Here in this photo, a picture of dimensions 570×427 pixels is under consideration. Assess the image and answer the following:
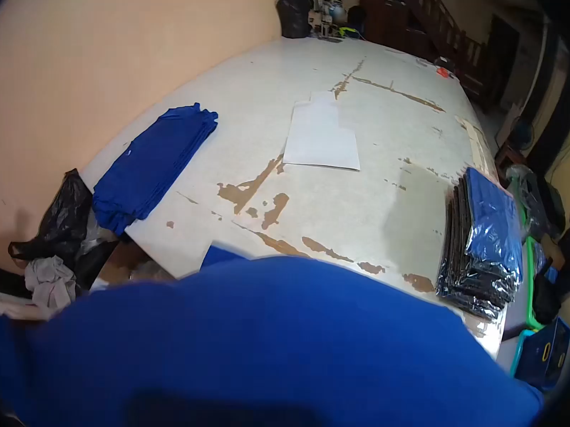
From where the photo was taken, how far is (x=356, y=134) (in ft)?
2.667

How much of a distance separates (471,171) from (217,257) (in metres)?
0.838

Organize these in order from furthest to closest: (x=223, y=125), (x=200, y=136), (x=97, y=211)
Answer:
(x=223, y=125) → (x=200, y=136) → (x=97, y=211)

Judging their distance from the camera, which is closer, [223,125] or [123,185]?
[123,185]

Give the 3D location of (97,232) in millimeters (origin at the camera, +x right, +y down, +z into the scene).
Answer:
(-939, 104, 802)

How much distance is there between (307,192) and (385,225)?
255mm

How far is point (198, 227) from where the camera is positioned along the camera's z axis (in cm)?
59.7

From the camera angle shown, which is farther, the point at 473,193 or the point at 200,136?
the point at 200,136

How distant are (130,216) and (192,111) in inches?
21.90

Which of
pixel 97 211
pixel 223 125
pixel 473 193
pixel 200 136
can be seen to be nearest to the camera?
pixel 473 193

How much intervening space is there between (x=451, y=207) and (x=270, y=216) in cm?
59.9

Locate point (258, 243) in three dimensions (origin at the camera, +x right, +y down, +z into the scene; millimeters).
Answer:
(-69, 78, 564)

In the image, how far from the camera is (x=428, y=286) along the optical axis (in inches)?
19.05

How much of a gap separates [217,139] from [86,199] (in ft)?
2.448

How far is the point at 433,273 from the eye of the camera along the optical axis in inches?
19.80

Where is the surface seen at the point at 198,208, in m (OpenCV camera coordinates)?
(-0.262, -0.015, 0.630)

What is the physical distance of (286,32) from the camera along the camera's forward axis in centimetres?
174.5

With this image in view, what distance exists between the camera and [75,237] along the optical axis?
0.726 m

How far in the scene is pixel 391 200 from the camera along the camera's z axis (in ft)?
2.100

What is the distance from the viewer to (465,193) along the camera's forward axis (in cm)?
51.3

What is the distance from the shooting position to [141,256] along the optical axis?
837mm

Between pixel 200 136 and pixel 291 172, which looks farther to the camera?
pixel 200 136

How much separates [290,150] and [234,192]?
0.253 m
